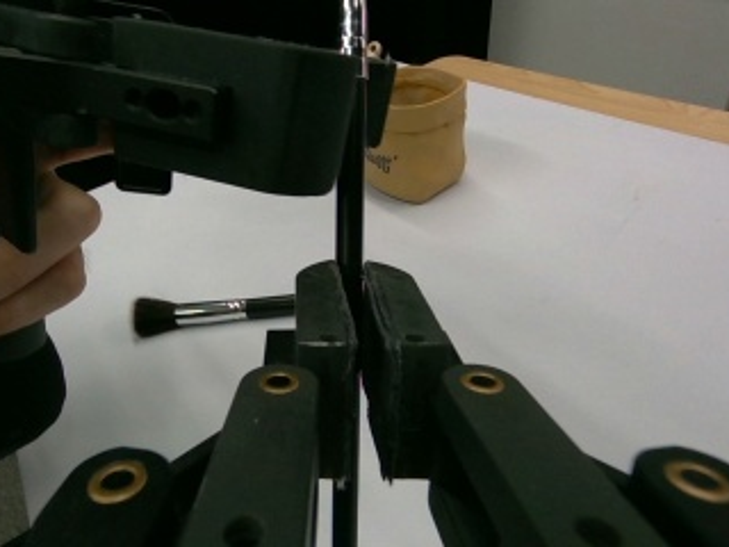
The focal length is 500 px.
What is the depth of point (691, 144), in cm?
36.7
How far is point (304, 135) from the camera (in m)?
0.083
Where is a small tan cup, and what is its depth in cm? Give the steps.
Location: (418, 131)
Endpoints: (403, 198), (445, 71)
Size in pixels = √((445 - 403)² + (198 - 71)²) = 134 px
Physical size ≈ 9.6 cm
Distance from the camera = focal length · physical size / size in pixels = 500 · 9.6 / 134 = 35.8 cm
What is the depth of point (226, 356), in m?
0.289
